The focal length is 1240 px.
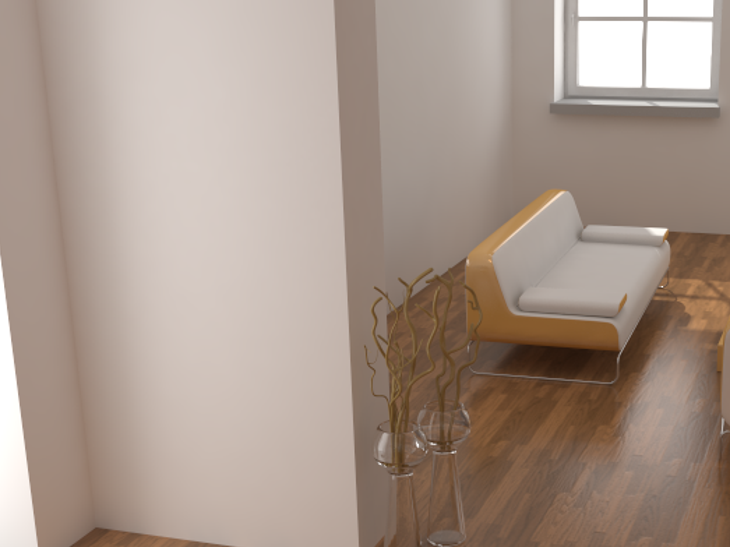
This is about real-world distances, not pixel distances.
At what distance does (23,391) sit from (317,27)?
65.4 inches

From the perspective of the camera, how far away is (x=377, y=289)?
4124 millimetres

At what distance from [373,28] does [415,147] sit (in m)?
3.67

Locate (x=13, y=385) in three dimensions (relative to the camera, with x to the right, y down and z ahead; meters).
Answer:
(-1.23, 0.40, 4.48)

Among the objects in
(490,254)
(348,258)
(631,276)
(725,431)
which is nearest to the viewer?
(348,258)

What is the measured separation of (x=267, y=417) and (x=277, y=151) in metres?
0.98

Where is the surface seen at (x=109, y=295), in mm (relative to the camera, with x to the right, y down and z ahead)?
(-931, 83, 4661)

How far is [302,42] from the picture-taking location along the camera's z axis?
13.5ft

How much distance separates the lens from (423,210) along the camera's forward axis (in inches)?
324

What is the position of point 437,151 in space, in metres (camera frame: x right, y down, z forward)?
(0.50, -0.83, 8.42)

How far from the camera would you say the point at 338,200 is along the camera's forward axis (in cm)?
421

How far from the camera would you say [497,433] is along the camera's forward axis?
18.8 ft

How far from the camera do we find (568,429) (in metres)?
5.73

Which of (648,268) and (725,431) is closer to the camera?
(725,431)

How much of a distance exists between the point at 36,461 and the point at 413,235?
3.91 metres

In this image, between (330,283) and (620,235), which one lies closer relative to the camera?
(330,283)

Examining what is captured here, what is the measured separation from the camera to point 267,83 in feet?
13.8

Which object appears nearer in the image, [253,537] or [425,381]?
[253,537]

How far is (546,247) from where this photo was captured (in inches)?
286

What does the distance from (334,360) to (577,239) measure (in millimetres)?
3889

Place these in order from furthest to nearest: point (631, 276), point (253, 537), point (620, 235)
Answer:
point (620, 235) → point (631, 276) → point (253, 537)

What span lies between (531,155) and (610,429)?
184 inches

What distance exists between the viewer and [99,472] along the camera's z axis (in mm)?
4886
